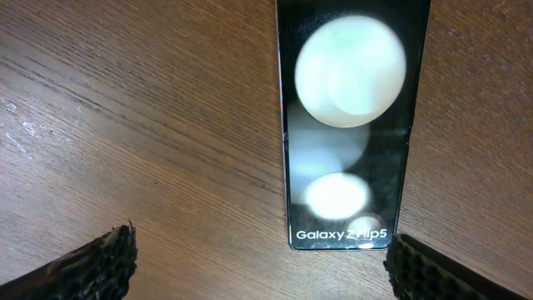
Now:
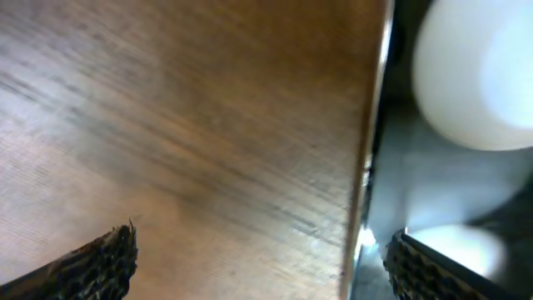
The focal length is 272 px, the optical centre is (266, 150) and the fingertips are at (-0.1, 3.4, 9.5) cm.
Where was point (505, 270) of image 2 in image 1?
[373, 200]
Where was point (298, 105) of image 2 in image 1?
[244, 109]
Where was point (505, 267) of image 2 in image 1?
[373, 198]
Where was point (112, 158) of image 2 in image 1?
[144, 143]
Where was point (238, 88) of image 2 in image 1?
[212, 100]
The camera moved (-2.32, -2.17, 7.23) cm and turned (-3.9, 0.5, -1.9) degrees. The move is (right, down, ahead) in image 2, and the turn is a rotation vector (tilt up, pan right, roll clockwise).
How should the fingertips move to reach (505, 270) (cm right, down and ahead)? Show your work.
Same point in image 1: (373, 200)
Lens distortion: small
Corrected for the turn = (373, 200) rotated by (3.9, -0.5, 1.9) degrees = (368, 184)
Parallax in x = 368 - 505 = -137 px
Pixels from centre = 368 - 266 = 102 px
Depth = (focal length · move right - pixels from centre · move ahead) / parallax = (272 · (-2.32) - 102 · 7.23) / (-137) = (-631.04 - 737.46) / (-137) = -1368.5 / (-137) = 10.0 cm
Right of the camera = (x - centre x) · depth / focal length = (505 - 266) · 10.0 / 272 = 8.8 cm
Down from the camera = (y - centre y) · depth / focal length = (270 - 150) · 10.0 / 272 = 4.4 cm
Offset = (right, down, depth) - fingertips = (8.8, 4.4, 10.0) - (-0.1, 3.4, 9.5) = (8.9, 1.0, 0.5) cm
Would closing now pinch that exact spot? no
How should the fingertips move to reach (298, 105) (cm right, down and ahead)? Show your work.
Same point in image 1: (244, 109)
Lens distortion: small
Corrected for the turn = (244, 109) rotated by (3.9, -0.5, 1.9) degrees = (243, 89)
Parallax in x = 243 - 298 = -55 px
Pixels from centre = 243 - 266 = -23 px
Depth = (focal length · move right - pixels from centre · move ahead) / parallax = (272 · (-2.32) - (-23) · 7.23) / (-55) = (-631.04 - (-166.29)) / (-55) = -464.75 / (-55) = 8.4 cm
Right of the camera = (x - centre x) · depth / focal length = (298 - 266) · 8.4 / 272 = 1.0 cm
Down from the camera = (y - centre y) · depth / focal length = (105 - 150) · 8.4 / 272 = -1.4 cm
Offset = (right, down, depth) - fingertips = (1.0, -1.4, 8.4) - (-0.1, 3.4, 9.5) = (1.1, -4.8, -1.1) cm
Would closing now pinch that exact spot? no
